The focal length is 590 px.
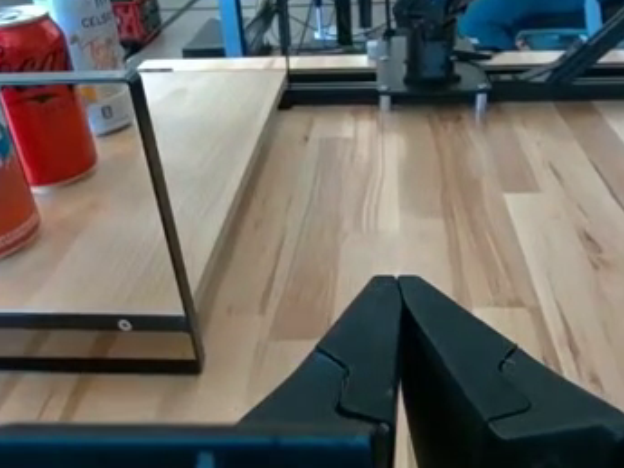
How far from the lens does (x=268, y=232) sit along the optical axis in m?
0.462

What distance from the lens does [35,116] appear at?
41.4cm

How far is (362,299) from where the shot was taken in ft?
0.309

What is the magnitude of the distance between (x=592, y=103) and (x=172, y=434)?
691mm

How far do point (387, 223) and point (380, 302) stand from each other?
37.2 cm

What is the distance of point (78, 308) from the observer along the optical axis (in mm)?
332

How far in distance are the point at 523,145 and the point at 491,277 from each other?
0.698 ft

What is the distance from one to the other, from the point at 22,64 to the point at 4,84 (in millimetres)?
163

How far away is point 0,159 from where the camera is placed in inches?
13.82

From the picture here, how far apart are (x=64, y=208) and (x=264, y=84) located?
0.275m

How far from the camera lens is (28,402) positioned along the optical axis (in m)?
0.338

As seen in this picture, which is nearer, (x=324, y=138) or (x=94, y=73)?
(x=94, y=73)

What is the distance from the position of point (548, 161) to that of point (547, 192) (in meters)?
0.059

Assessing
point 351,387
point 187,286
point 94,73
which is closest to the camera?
point 351,387

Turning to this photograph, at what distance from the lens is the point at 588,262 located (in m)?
0.401

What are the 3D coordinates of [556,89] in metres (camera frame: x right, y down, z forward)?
(0.276, -0.164, 0.638)

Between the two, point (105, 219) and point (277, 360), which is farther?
point (105, 219)

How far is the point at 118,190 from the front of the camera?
0.442 metres

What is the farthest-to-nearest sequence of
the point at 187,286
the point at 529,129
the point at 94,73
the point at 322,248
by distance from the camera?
the point at 529,129 → the point at 322,248 → the point at 187,286 → the point at 94,73

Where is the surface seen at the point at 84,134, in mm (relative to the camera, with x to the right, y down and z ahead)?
(-173, -77, 454)

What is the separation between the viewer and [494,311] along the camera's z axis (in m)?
0.368

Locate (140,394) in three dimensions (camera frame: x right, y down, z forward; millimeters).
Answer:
(-95, 89, 336)

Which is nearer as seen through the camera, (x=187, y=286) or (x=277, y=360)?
(x=187, y=286)
